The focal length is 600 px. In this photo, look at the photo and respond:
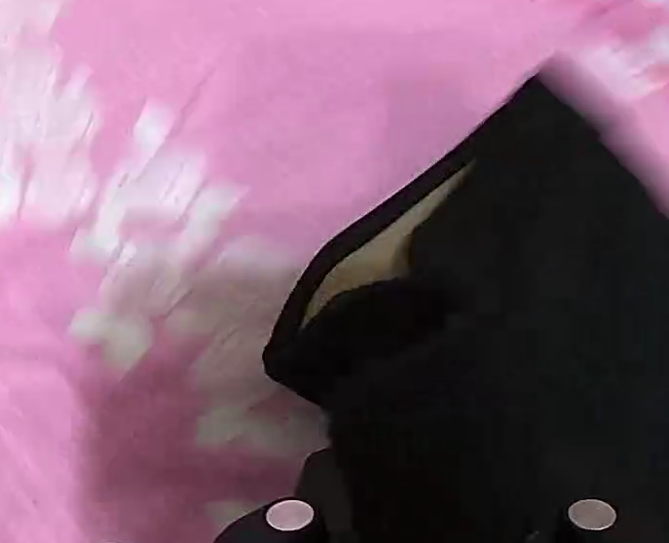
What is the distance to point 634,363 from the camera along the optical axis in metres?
0.153

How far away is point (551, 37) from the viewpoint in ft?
0.762

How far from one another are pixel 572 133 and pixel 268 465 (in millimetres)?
153

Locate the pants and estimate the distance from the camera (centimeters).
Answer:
(641, 396), 14.8 centimeters

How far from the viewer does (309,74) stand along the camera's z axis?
0.187 m

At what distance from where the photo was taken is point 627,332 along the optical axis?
15.8 centimetres

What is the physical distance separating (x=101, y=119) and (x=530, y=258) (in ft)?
0.429

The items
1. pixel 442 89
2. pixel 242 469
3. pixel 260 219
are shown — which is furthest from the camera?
pixel 442 89

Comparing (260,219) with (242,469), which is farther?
(260,219)

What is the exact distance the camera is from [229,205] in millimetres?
156

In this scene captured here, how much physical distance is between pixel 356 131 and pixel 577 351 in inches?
3.59

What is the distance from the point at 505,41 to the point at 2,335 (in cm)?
20.6

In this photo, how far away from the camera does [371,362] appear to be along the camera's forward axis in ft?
0.442

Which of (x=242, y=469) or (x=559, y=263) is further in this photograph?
(x=559, y=263)

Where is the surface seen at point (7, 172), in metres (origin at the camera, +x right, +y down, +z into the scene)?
(-0.092, -0.026, 0.147)

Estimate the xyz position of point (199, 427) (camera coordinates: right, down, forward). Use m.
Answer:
(-0.030, 0.034, 0.126)

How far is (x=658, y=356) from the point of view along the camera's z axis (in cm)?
15.6

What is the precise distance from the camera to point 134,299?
0.138 metres
